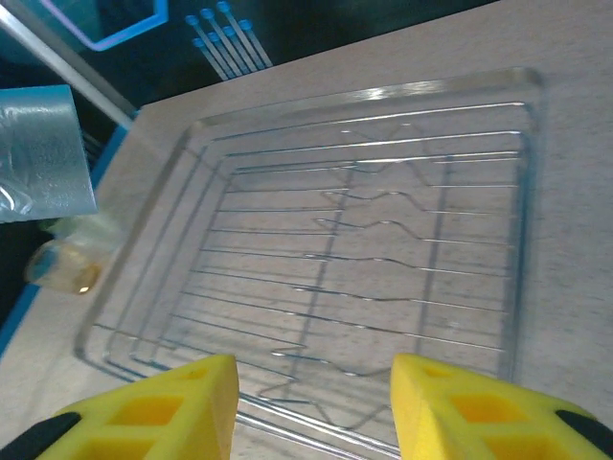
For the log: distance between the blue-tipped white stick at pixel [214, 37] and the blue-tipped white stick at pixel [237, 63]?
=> Roughly 6.0 centimetres in a straight line.
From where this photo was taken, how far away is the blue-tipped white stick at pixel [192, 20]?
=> That's 65.1 centimetres.
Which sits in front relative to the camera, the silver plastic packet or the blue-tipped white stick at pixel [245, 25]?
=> Closer: the silver plastic packet
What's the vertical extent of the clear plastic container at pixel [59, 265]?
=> Its top is 7.7 centimetres up.
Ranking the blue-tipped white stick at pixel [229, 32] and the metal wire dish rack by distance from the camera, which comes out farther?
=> the blue-tipped white stick
